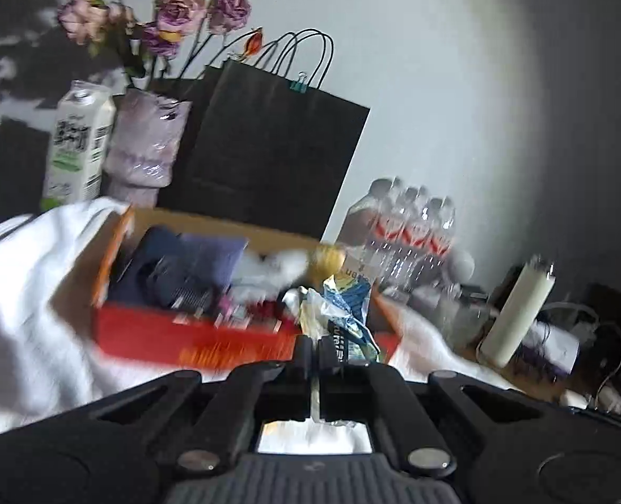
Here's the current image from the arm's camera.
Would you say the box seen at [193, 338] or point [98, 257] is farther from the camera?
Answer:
I'd go with point [98, 257].
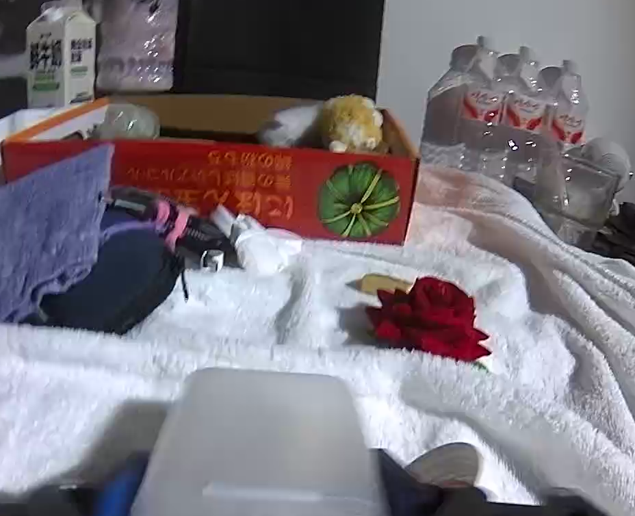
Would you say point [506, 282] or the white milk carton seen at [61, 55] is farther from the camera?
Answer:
I'd go with the white milk carton seen at [61, 55].
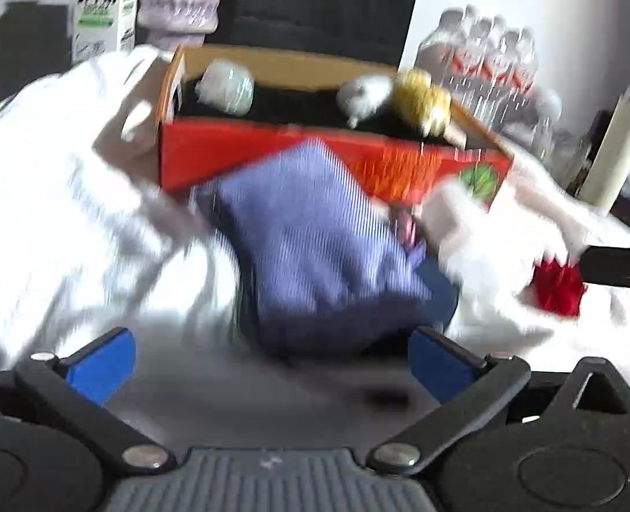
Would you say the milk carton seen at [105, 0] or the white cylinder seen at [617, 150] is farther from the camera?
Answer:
I'd go with the white cylinder.
